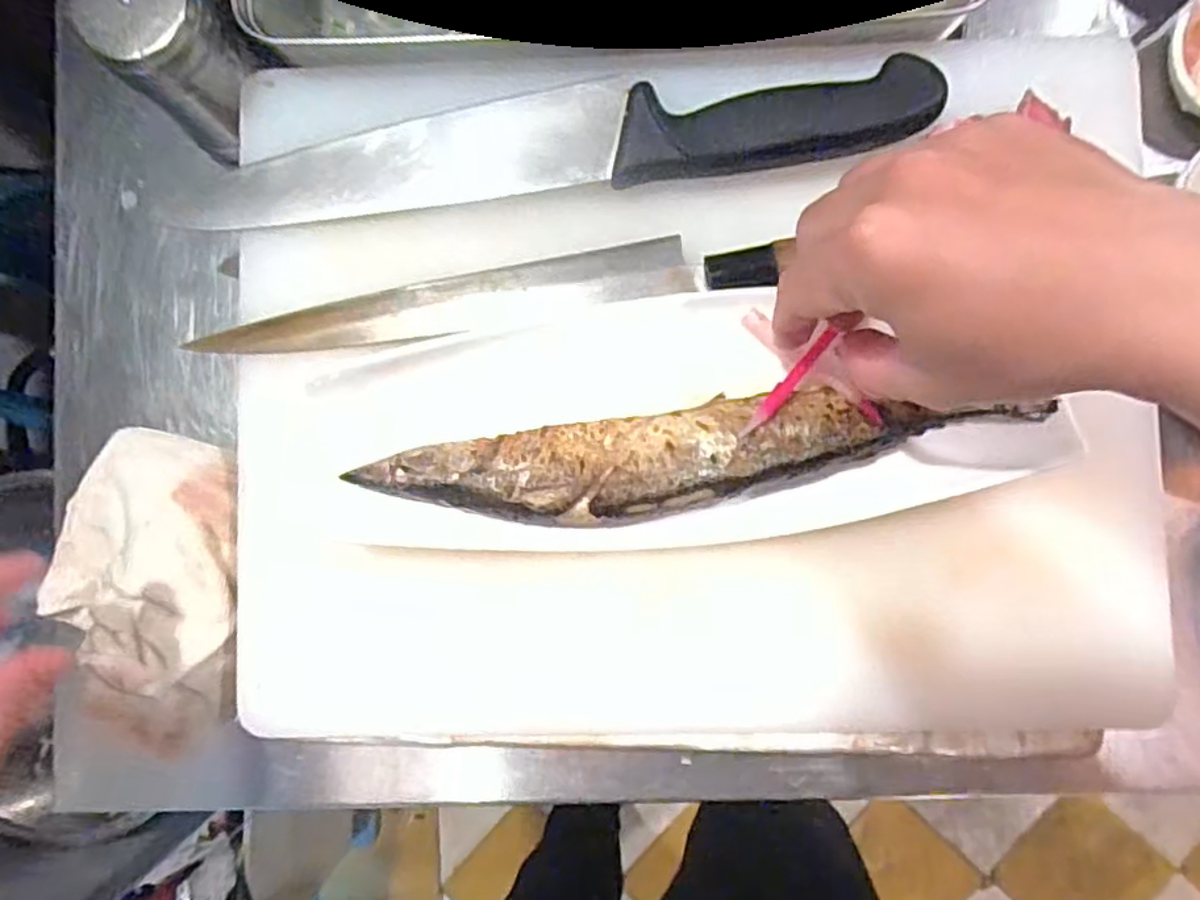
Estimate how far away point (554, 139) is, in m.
0.307
